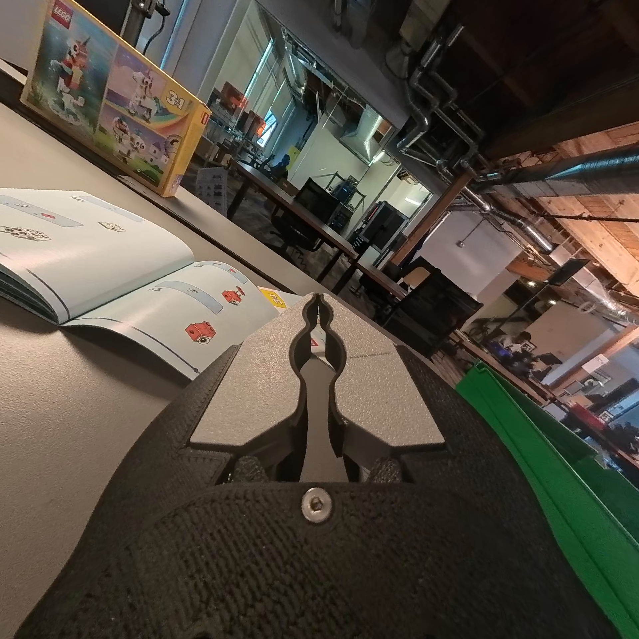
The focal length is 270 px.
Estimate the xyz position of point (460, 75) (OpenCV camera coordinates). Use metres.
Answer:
(1.861, -3.226, 3.547)

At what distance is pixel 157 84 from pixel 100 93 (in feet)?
0.250

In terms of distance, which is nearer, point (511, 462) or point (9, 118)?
point (511, 462)

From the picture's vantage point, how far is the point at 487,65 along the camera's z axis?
3.218m

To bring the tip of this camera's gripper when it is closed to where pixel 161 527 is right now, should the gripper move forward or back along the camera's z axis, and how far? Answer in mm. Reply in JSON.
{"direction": "back", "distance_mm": 106}

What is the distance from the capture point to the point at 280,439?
69mm

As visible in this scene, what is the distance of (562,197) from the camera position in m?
4.180

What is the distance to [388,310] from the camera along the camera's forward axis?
2.141 m

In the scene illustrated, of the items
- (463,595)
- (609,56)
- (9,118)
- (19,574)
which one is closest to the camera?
(463,595)

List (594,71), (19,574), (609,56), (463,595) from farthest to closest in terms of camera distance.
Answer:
(594,71) > (609,56) > (19,574) > (463,595)

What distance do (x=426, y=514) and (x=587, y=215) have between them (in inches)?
235.01

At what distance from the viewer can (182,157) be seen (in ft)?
1.330

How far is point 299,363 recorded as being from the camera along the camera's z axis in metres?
0.105

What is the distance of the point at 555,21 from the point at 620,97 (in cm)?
99.8

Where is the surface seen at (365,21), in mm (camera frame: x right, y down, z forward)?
(560, -3588, 3231)

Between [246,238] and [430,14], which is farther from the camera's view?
[430,14]

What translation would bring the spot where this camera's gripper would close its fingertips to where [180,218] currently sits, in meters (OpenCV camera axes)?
(-0.201, -0.132, 0.234)

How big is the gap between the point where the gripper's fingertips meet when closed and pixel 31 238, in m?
0.184

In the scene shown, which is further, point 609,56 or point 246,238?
point 609,56

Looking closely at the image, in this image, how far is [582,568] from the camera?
156mm

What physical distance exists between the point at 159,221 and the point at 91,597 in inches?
14.92

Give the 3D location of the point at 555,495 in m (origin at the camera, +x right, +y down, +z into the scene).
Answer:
(0.168, 0.125, 0.190)

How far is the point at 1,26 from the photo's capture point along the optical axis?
213.6 centimetres

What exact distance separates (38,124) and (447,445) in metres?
0.546

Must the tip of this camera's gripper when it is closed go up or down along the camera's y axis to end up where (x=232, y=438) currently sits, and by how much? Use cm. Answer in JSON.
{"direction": "down", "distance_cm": 4.3}

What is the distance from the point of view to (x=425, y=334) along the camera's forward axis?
208.8 cm

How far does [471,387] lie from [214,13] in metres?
5.736
